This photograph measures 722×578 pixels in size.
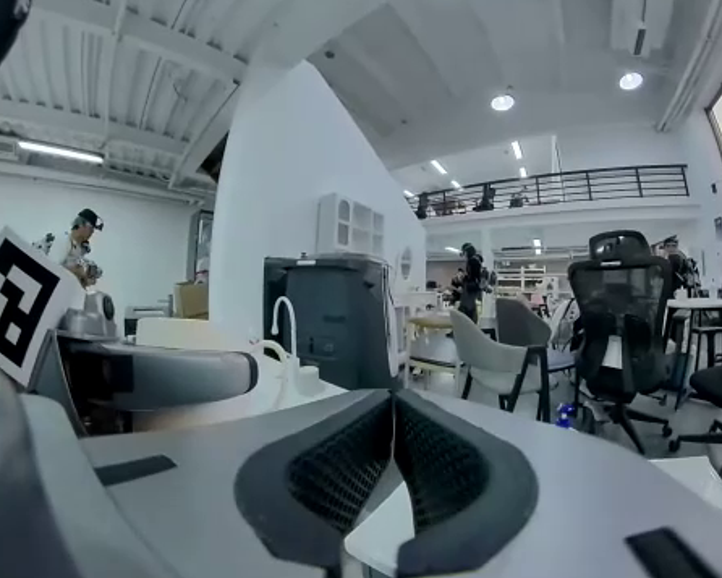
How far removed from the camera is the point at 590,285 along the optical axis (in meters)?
0.90

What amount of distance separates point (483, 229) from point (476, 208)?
0.67m

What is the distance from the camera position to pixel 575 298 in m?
0.99

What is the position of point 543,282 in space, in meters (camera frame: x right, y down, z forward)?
(4.558, -0.110, 5.170)

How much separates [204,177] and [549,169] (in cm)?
767.2

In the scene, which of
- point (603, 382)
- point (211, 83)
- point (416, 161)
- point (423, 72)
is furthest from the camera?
point (416, 161)

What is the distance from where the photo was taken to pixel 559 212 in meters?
4.22

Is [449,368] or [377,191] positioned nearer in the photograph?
[449,368]

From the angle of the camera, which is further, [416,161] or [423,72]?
[416,161]

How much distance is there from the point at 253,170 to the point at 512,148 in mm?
7067

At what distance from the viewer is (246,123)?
4.018 ft

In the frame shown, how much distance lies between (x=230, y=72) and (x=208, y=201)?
289.8 centimetres

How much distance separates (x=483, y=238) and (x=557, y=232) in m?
1.86

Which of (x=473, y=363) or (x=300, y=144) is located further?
(x=300, y=144)

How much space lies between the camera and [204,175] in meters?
3.05

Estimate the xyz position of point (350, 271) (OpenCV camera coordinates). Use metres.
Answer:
(-0.057, -0.093, 1.291)

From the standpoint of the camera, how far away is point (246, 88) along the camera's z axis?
4.085 feet

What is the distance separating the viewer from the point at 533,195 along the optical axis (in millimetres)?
4811

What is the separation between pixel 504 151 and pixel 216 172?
6.92 meters

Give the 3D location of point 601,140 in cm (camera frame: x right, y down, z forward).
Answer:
(518.8, -324.8, 328.4)

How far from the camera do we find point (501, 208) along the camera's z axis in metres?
5.15

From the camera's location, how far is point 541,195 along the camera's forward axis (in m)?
4.62

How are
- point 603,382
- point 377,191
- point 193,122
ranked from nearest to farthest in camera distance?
point 603,382 → point 193,122 → point 377,191
